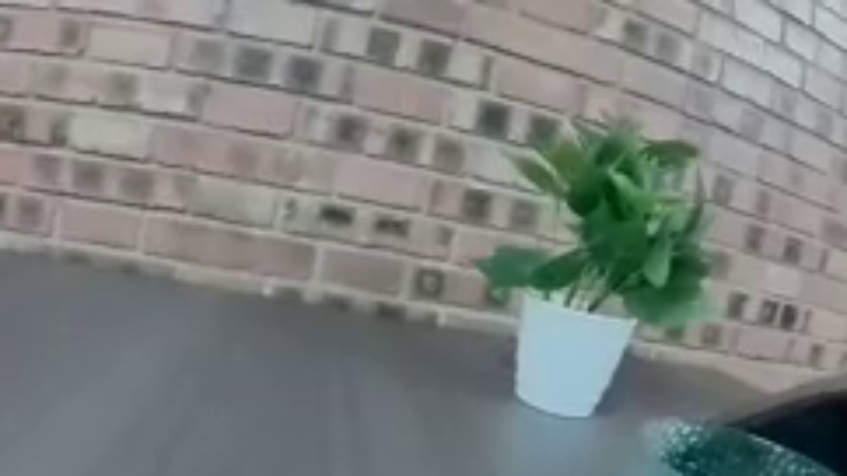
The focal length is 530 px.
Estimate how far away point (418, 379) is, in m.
0.477
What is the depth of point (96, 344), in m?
0.379
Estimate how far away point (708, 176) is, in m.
0.763
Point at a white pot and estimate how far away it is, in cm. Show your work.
Location: (572, 351)
Edges: (520, 349), (615, 373)
Size in the image = √((615 − 520)² + (373 − 349)²) = 98 px
Actual size ≈ 8.8 cm
Depth = focal length × actual size / size in the image = 530 × 8.8 / 98 = 47.6 cm
